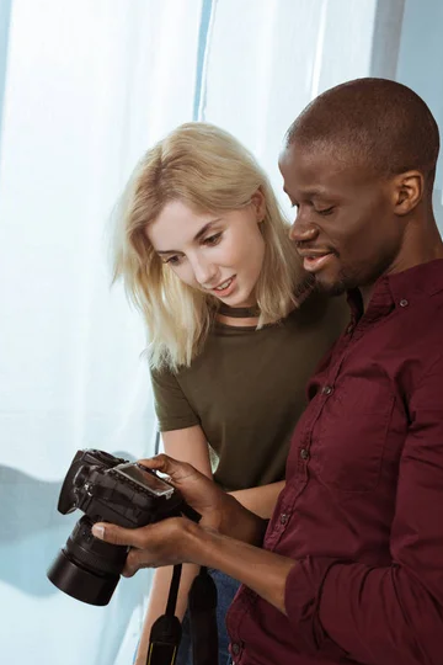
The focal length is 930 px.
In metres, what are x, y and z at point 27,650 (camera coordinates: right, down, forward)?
(-0.39, 0.65, 1.90)

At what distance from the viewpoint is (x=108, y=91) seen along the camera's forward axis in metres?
1.81

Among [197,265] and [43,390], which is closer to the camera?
[197,265]

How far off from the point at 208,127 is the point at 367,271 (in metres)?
0.55

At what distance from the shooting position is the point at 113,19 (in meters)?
1.78

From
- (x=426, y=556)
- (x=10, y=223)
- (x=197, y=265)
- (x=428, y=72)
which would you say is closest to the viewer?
(x=426, y=556)

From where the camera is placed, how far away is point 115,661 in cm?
195

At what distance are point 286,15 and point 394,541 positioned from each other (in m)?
1.35

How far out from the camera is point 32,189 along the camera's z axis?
1.79 meters

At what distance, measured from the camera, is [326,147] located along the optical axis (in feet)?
3.10

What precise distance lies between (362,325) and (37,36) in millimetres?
1046

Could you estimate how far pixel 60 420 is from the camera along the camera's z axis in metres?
1.86

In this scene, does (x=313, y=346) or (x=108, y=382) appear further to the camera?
(x=108, y=382)

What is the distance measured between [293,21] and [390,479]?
130 centimetres

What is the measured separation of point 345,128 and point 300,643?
54cm

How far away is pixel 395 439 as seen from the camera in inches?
35.0

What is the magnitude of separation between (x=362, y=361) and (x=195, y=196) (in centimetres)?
49

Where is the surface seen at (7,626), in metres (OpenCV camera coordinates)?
(-0.43, 0.59, 1.88)

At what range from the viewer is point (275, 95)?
1920 mm

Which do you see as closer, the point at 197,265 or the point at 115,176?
the point at 197,265

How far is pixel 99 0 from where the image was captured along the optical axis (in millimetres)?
1772

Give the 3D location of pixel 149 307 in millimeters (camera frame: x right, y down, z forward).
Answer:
(-116, -41, 1496)

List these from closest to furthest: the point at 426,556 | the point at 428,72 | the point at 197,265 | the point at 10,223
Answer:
the point at 426,556 → the point at 197,265 → the point at 10,223 → the point at 428,72
